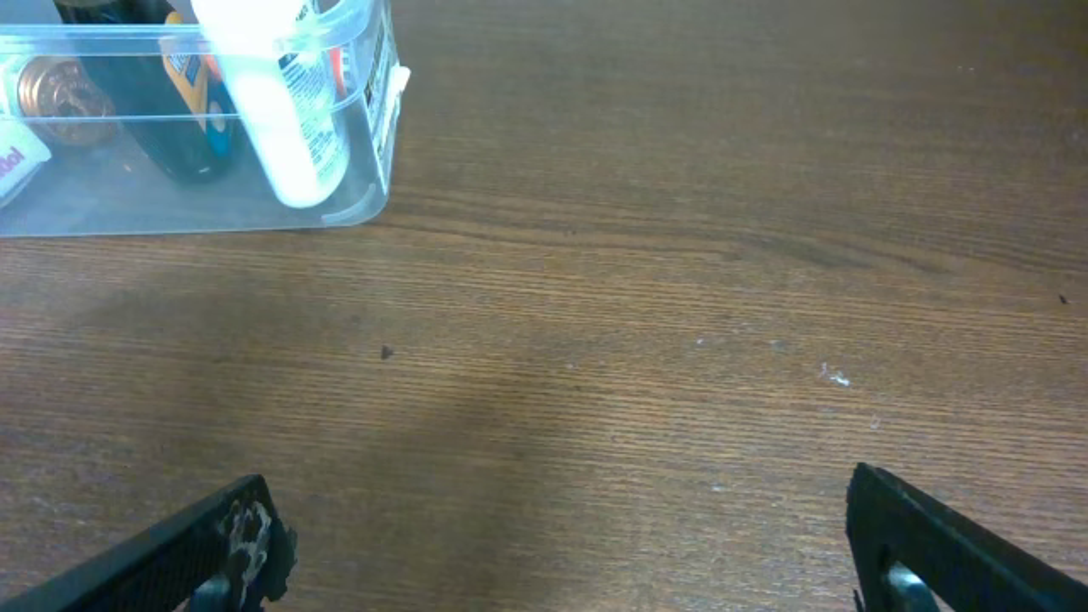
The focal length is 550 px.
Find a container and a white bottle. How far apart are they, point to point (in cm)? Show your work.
Container: at (187, 126), depth ≈ 19.8 cm
White bottle: at (281, 85), depth ≈ 18.6 cm
Difference in the image plane ≈ 4.1 cm
Depth difference = 19.8 - 18.6 = 1.2 cm
Total distance = sqrt(difference in the image plane^2 + depth difference^2) = sqrt(4.1^2 + 1.2^2) = 4.3 cm
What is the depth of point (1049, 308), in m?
0.243
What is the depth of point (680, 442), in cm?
20.3
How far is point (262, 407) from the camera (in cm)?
20.5
